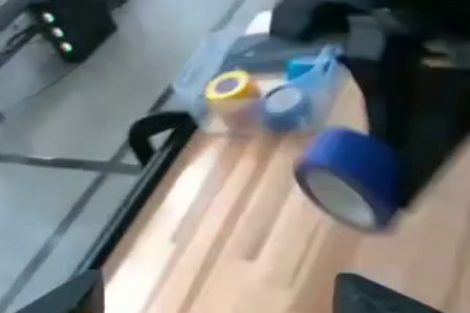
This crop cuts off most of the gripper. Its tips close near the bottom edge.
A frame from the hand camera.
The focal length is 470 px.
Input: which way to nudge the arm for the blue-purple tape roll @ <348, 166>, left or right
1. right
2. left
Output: 1. right
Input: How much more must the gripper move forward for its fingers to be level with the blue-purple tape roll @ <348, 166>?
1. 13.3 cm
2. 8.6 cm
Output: 1. 13.3 cm
